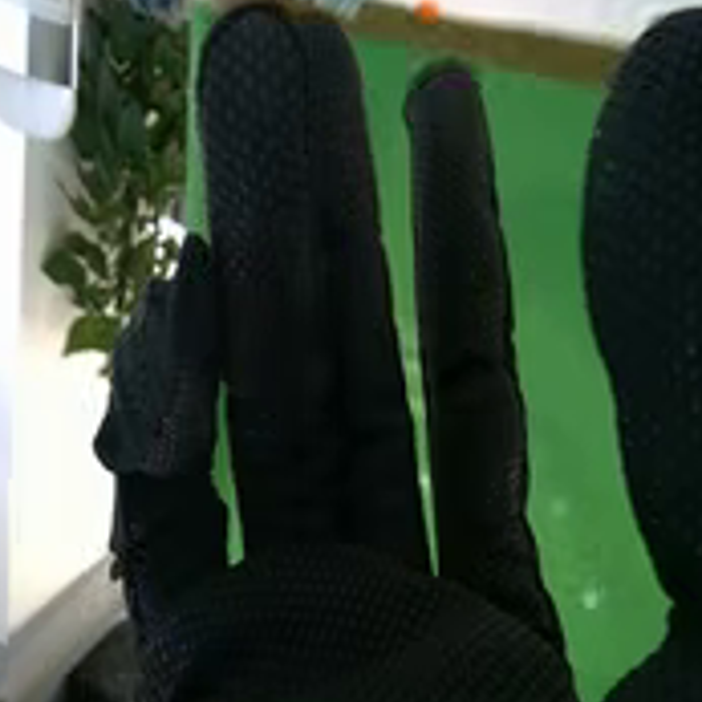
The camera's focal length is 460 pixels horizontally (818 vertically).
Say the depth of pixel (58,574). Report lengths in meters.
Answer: 2.99 m
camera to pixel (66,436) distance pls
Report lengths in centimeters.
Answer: 292 cm
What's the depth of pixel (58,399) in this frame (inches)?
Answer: 111 in
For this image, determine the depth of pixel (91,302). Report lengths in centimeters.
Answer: 278 cm
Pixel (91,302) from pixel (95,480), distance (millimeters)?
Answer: 833 mm
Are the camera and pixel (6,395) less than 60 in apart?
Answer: No
